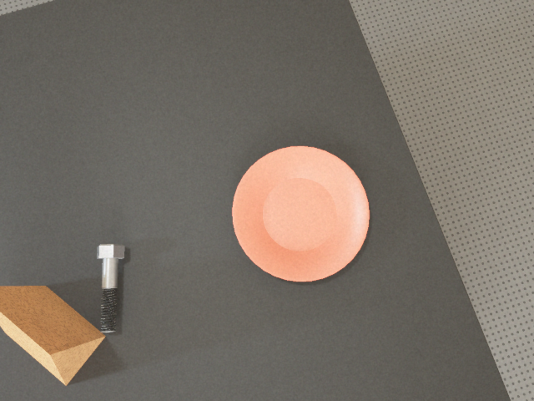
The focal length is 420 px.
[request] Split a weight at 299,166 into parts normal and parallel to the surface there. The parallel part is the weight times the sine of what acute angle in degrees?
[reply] 26°
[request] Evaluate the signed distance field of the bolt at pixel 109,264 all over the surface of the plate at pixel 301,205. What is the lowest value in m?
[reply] 0.117m
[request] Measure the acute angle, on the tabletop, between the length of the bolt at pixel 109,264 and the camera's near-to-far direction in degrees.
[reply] 2°
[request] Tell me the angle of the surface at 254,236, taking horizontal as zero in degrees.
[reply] 25°
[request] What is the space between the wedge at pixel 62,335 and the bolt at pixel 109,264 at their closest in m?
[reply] 0.004m
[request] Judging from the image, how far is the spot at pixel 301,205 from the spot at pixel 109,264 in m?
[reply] 0.210m
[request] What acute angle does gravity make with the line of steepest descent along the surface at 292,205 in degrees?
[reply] 90°
